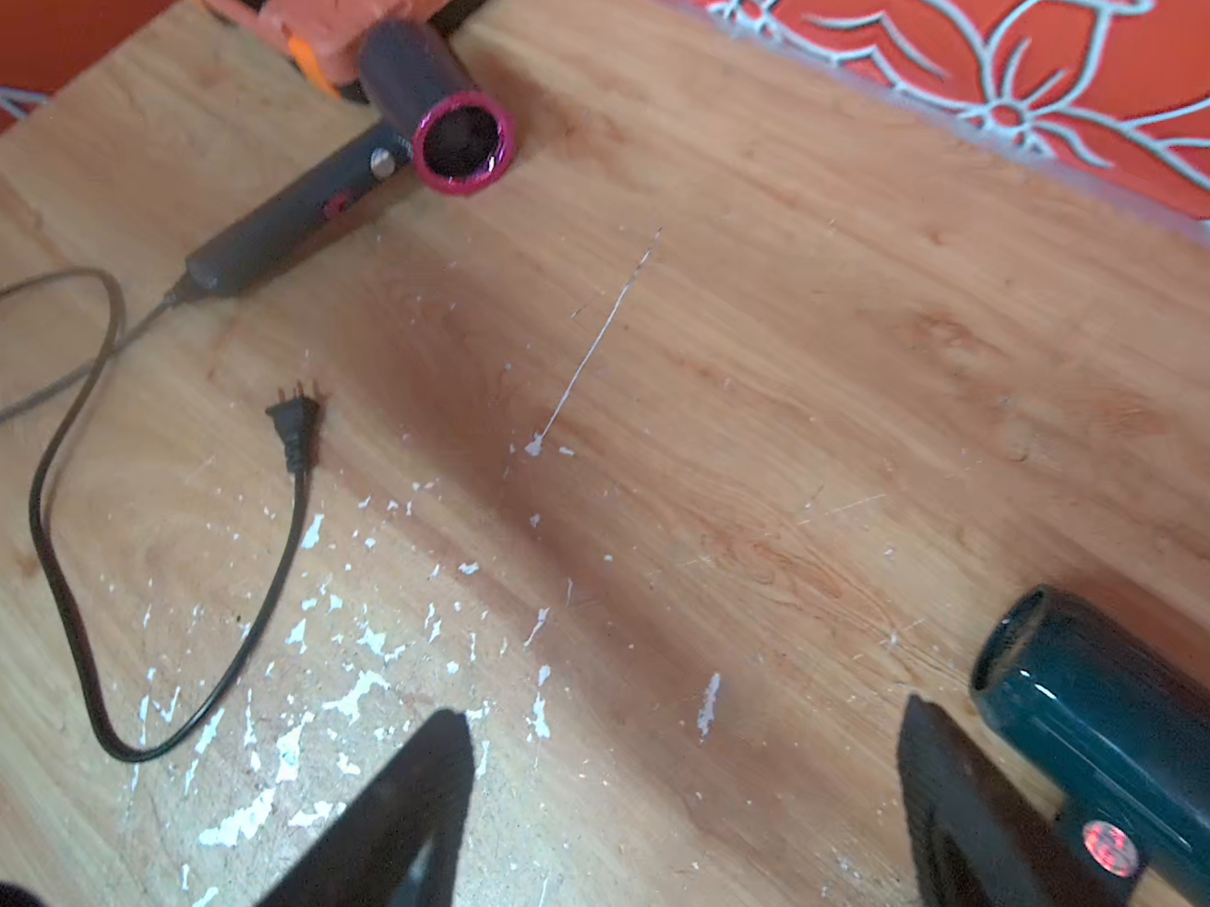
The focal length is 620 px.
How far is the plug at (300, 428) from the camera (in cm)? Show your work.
Actual span: about 4.1 cm
Edge pixels: (288, 396), (312, 460)
Span in pixels = sqrt((312 - 288)^2 + (460 - 396)^2) = 68 px
Distance from the camera = focal length * actual span / span in pixels = 620 * 4.1 / 68 = 37.4 cm
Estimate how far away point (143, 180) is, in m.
0.502
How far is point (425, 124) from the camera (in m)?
0.413
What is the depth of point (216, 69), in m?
0.551
